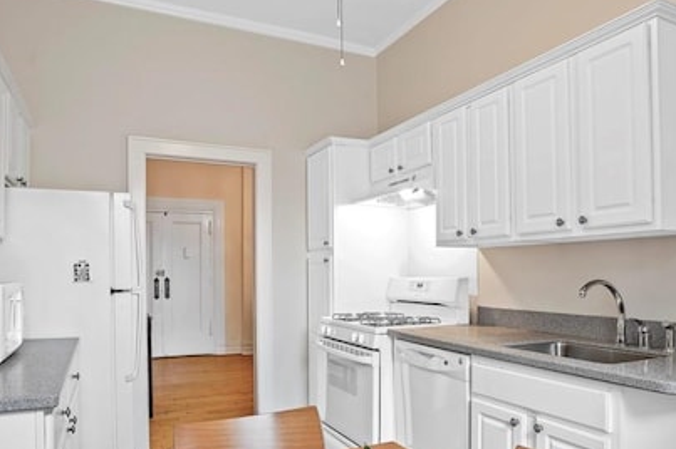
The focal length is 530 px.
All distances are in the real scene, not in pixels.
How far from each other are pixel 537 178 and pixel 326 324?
1675 millimetres

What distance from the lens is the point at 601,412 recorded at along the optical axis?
1.78m

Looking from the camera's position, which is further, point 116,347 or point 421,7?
point 421,7

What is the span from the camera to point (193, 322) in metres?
7.45

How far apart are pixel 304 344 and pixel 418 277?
1044 millimetres

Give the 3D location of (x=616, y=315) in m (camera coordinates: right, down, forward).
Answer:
(1.30, 0.43, 2.47)

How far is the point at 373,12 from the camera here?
4069mm

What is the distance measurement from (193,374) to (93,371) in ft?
12.0

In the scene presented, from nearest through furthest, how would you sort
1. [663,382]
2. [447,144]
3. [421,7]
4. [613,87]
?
[663,382] → [613,87] → [447,144] → [421,7]

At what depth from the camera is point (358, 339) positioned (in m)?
3.13

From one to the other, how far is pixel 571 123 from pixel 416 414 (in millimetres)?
1609

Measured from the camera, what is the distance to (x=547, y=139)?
2481 millimetres

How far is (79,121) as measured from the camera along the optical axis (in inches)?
141

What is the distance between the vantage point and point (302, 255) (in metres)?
4.18

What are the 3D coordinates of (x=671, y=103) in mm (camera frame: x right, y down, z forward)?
(1259, -453, 2071)

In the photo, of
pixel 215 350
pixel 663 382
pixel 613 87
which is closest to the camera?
pixel 663 382

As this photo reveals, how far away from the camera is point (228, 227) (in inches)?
305

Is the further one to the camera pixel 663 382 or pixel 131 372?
pixel 131 372

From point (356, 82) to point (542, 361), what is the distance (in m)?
3.14

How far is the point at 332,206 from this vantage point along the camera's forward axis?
3830mm

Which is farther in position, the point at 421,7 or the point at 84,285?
the point at 421,7

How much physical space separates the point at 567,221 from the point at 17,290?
2.39 meters

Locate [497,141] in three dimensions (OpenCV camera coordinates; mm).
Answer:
(812, -416, 2775)
